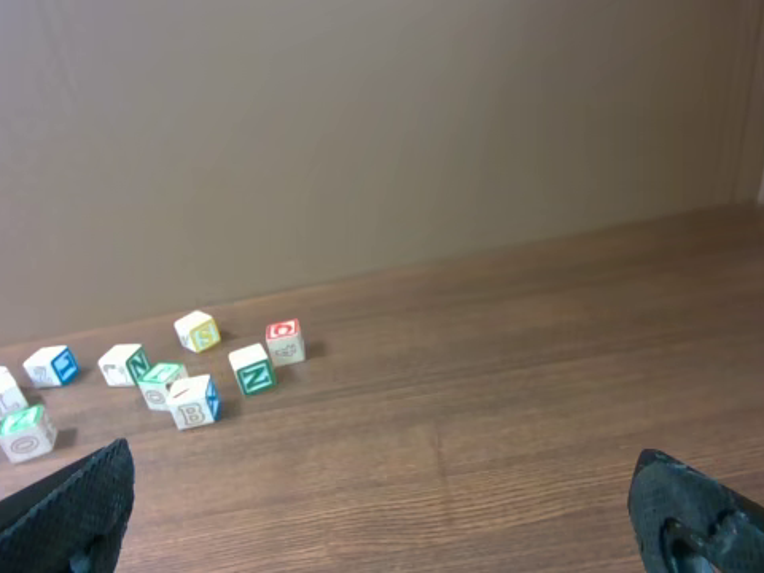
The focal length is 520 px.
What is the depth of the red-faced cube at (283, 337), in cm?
48.4
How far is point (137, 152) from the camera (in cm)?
55.0
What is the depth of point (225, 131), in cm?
55.1
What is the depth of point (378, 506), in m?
0.318
